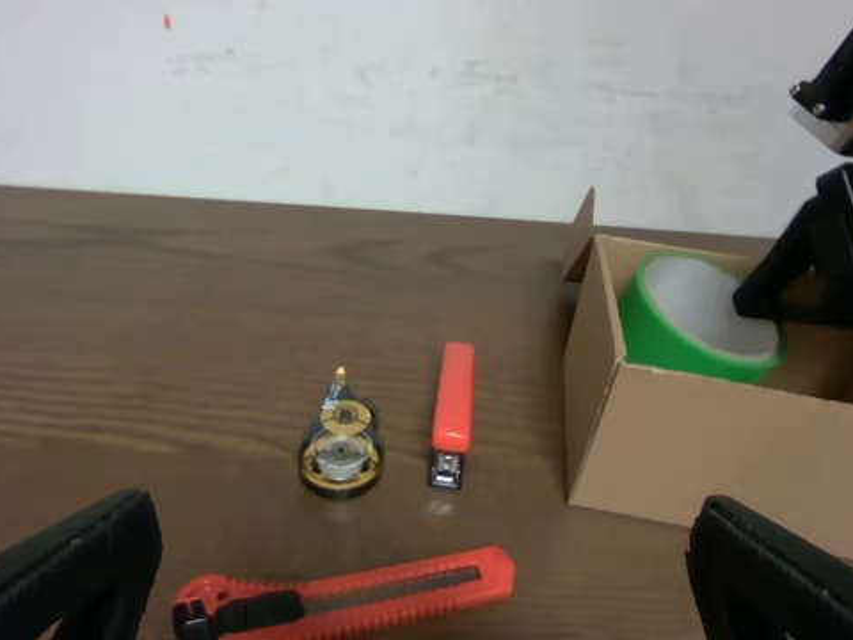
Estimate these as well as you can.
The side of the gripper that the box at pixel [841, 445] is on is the right.
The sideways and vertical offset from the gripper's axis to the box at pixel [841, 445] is 0.185 meters to the right and 0.087 meters down.
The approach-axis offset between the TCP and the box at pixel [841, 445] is 0.131 meters.
